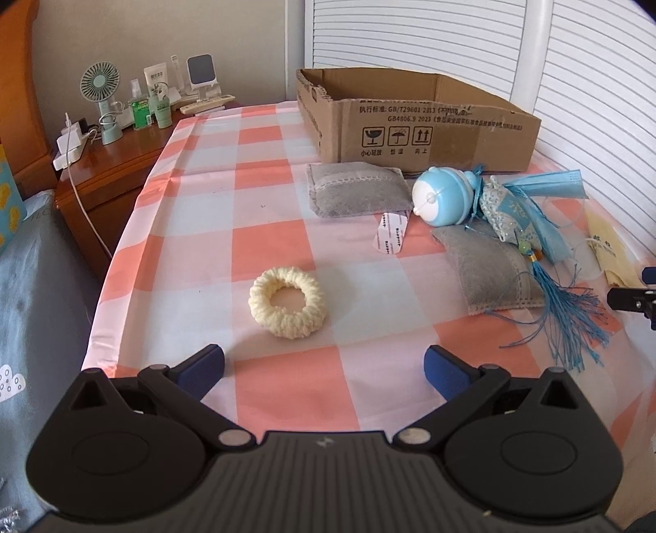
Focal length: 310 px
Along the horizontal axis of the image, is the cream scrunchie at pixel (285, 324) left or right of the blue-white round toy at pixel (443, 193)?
left
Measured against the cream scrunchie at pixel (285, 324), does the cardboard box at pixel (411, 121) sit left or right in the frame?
right
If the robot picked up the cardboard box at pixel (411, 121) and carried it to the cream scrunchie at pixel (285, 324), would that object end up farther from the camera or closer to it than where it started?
closer
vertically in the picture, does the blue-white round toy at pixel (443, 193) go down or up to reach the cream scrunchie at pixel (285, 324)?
down
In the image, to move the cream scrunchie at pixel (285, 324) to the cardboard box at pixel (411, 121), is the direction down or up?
up
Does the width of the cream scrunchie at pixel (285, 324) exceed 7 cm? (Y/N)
N
